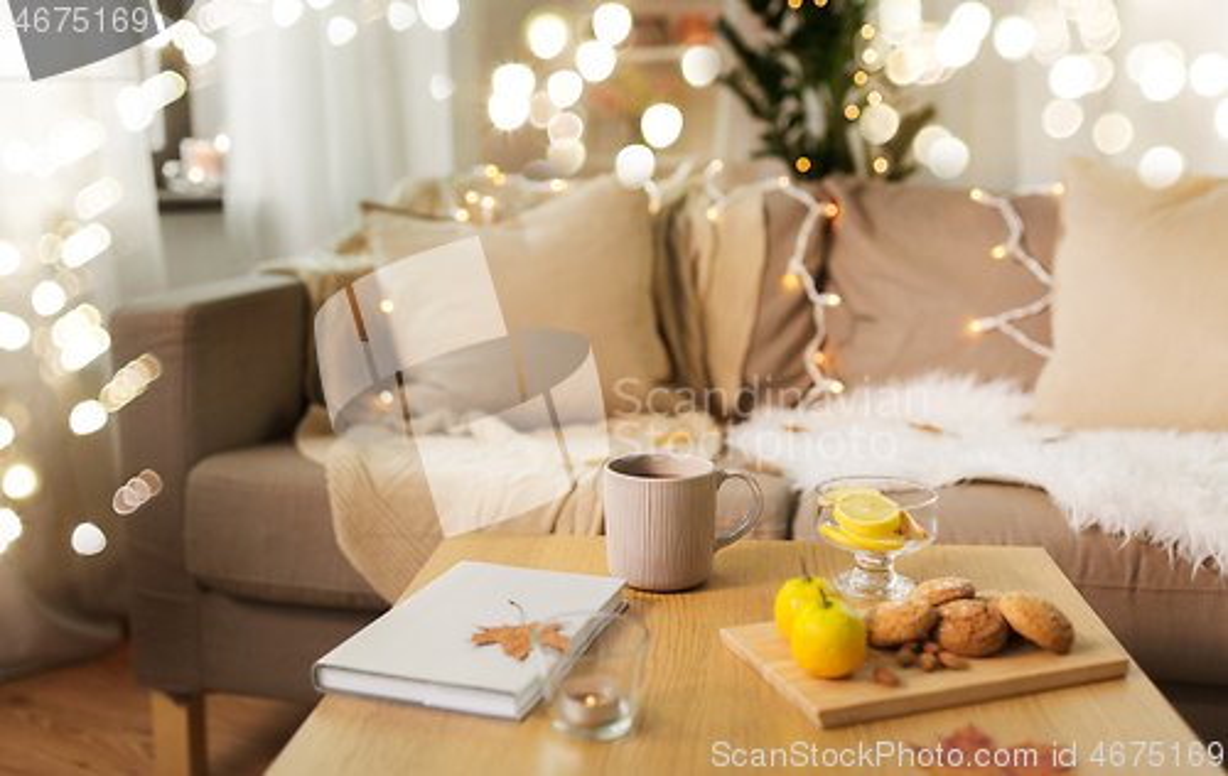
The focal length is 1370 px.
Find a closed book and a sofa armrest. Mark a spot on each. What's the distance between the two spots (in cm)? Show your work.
Closed book: pixel (448, 647), depth ≈ 93.7 cm
Sofa armrest: pixel (190, 426), depth ≈ 164.4 cm
Offset in the image plane ≈ 41.7 cm
Depth offset = 164.4 − 93.7 = 70.7 cm
Total distance = √(offset in the image plane² + depth offset²) = √(41.7² + 70.7²) = 82.1 cm
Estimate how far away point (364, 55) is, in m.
2.534
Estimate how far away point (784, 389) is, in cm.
197.7
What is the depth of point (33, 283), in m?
1.763
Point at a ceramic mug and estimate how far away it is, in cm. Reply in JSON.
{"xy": [666, 519], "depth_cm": 104.2}
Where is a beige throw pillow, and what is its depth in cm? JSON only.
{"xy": [558, 278], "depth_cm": 187.2}
